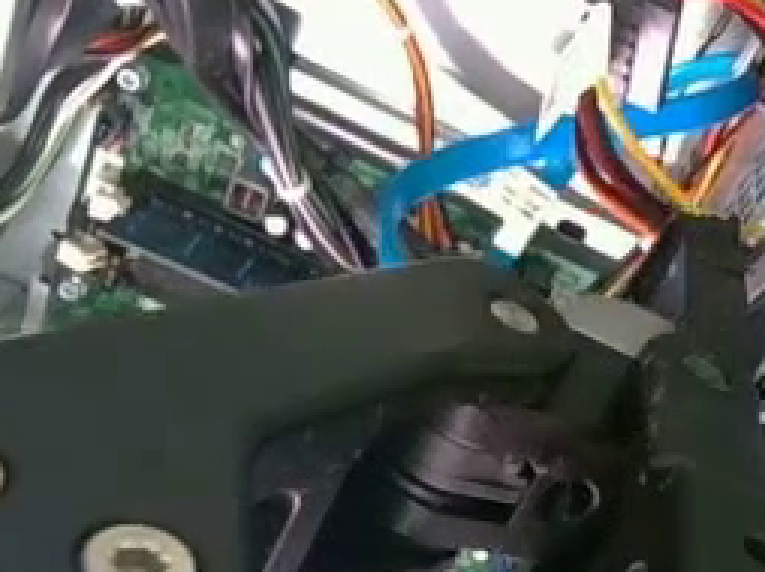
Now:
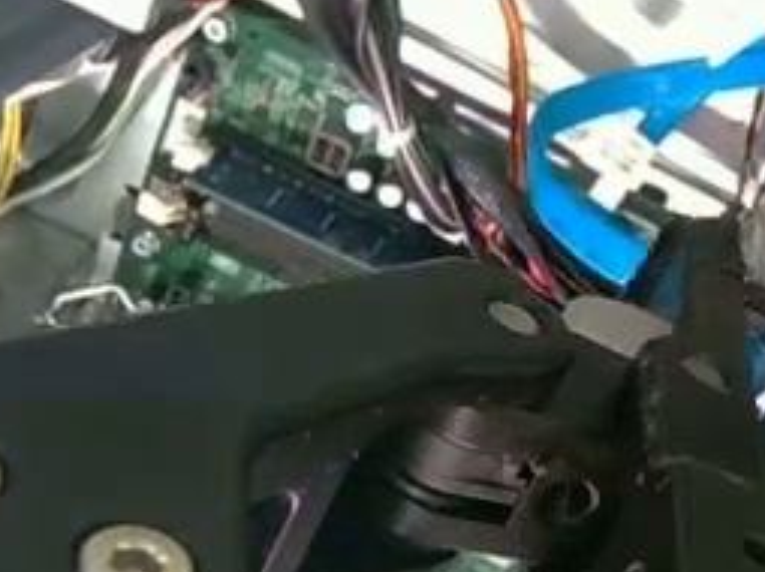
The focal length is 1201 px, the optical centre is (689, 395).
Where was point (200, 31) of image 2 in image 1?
[113, 81]
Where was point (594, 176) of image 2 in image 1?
[498, 222]
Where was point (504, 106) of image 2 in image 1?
[415, 150]
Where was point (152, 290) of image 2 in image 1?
hidden
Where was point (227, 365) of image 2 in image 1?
on the gripper
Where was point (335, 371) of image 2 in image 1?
on the gripper
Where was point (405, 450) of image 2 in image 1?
on the gripper
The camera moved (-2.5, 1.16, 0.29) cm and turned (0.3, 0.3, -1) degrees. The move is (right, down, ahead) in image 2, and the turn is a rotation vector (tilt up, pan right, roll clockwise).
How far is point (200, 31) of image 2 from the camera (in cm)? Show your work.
In image 1: (113, 81)
Lens distortion: small
Without the rotation = (113, 81) rotated by (-0.3, -0.3, 1) degrees = (112, 77)
Disparity in x = 112 - 200 = -88 px
Pixels from centre = 112 - 689 = -577 px
Depth = (focal length * move right - pixels from centre * move ahead) / disparity = (1201 * (-2.5) - (-577) * 0.29) / (-88) = (-3002.5 - (-167.33)) / (-88) = -2835.17 / (-88) = 32.2 cm
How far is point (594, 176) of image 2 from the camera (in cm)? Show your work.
In image 1: (498, 222)
Lens distortion: small
Without the rotation = (498, 222) rotated by (-0.3, -0.3, 1) degrees = (495, 225)
Disparity in x = 495 - 594 = -99 px
Pixels from centre = 495 - 689 = -194 px
Depth = (focal length * move right - pixels from centre * move ahead) / disparity = (1201 * (-2.5) - (-194) * 0.29) / (-99) = (-3002.5 - (-56.26)) / (-99) = -2946.24 / (-99) = 29.8 cm
